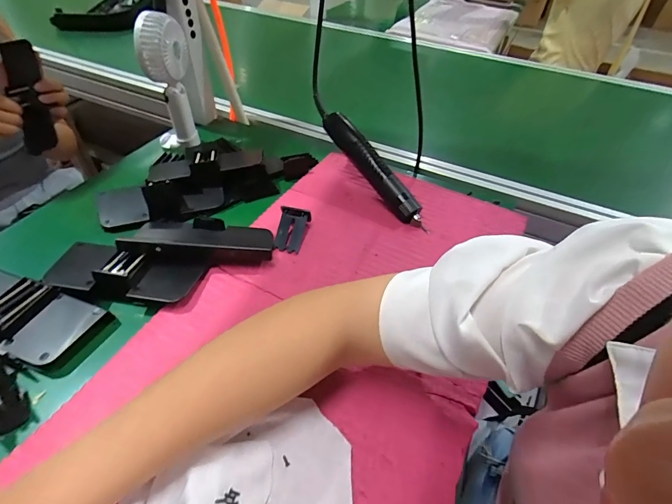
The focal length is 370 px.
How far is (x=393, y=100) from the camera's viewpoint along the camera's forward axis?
1.239 metres

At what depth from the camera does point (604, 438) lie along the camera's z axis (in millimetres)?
201

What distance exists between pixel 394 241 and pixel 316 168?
0.197m

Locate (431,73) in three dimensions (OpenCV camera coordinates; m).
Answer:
(0.270, -0.504, 1.036)

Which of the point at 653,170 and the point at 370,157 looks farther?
the point at 653,170

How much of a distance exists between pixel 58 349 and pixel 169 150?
348 millimetres

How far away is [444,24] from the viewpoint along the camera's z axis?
3.818ft

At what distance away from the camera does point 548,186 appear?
135.3cm

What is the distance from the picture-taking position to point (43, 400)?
1.072 feet

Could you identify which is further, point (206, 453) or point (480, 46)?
point (480, 46)

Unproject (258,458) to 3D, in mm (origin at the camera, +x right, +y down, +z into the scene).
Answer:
(-62, 164, 292)

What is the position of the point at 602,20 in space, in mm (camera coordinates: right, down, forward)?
(759, -660, 1047)

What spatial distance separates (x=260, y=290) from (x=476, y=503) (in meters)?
0.331

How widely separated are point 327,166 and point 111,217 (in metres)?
0.318

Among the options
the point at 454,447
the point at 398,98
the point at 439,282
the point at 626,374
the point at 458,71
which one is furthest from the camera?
the point at 398,98

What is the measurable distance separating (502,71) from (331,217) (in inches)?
31.70

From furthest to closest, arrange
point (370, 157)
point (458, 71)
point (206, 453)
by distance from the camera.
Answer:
point (458, 71) → point (370, 157) → point (206, 453)

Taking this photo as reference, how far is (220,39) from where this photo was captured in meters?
0.625

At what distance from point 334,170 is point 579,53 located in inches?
41.44

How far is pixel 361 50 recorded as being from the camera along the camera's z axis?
3.647 feet

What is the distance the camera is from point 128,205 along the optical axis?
49.2cm

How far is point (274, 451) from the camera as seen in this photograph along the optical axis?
29.8 centimetres

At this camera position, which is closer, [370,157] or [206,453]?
[206,453]
